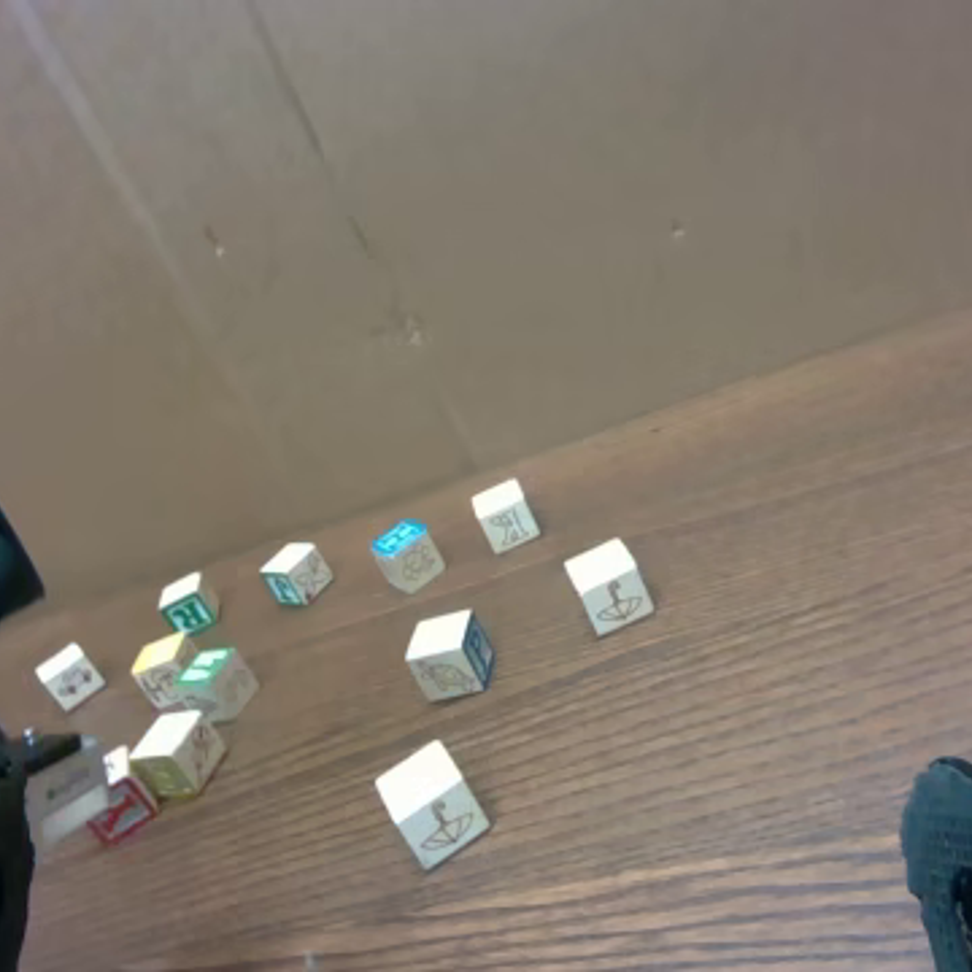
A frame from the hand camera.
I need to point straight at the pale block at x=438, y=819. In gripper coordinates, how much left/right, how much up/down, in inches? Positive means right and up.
[-0.8, -7.2]
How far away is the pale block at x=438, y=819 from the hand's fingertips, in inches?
10.1
